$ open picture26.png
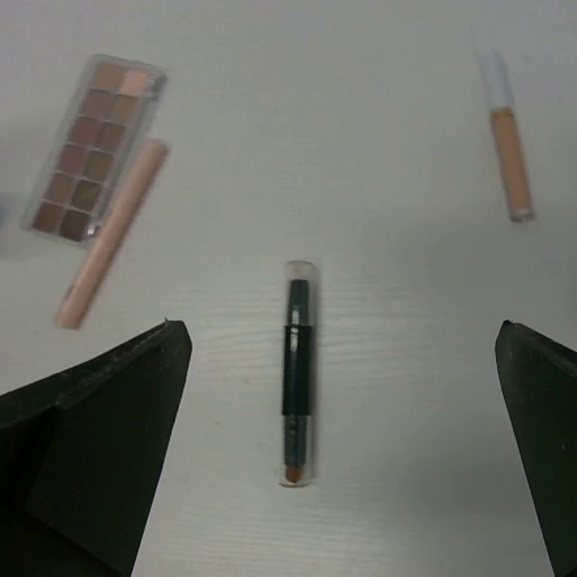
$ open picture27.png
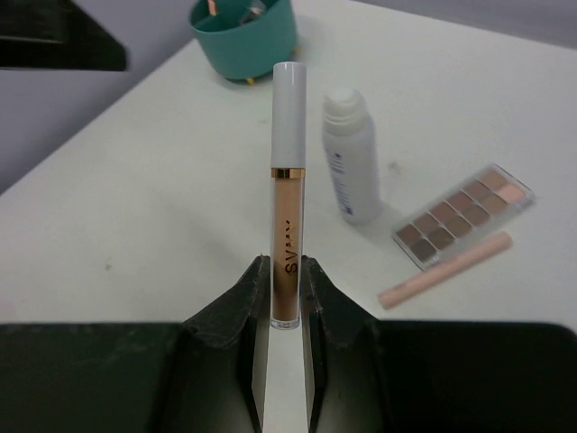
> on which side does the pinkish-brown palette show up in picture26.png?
Left
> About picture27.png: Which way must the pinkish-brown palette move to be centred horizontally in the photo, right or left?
Left
